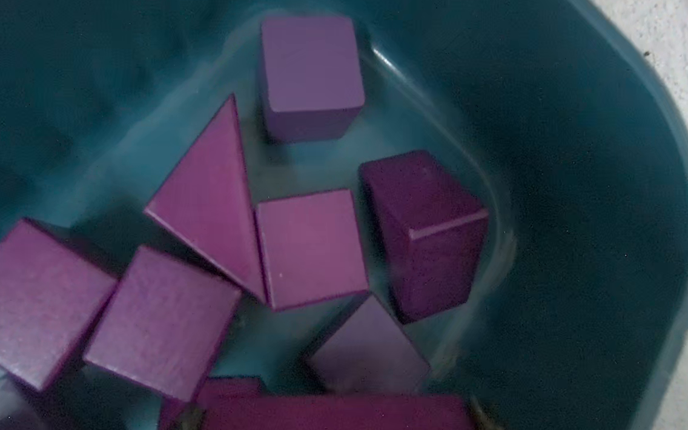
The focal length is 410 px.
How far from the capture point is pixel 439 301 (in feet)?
0.465

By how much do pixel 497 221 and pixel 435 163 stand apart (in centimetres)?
3.7

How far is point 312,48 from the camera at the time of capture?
122 mm

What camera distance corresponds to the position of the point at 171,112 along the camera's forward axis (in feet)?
0.458

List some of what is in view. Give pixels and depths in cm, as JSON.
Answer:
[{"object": "bin", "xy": [96, 23], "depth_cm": 10.3}]

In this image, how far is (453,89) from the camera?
0.504ft

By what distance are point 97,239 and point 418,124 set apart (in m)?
0.120

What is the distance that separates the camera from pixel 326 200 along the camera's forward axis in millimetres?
116

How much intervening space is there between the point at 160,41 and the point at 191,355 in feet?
0.297

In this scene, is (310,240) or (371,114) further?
(371,114)

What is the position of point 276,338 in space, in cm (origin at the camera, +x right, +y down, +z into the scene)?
(-2.3, 3.8, 13.8)

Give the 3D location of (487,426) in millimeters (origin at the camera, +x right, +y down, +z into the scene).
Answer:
(29, 40, 85)

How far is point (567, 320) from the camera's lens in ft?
0.406

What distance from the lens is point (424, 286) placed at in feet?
0.440

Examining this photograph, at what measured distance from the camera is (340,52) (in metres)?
0.124

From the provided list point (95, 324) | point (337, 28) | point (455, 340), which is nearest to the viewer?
point (95, 324)

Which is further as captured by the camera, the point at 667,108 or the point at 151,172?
the point at 151,172

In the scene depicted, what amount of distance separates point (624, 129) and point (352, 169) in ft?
0.283
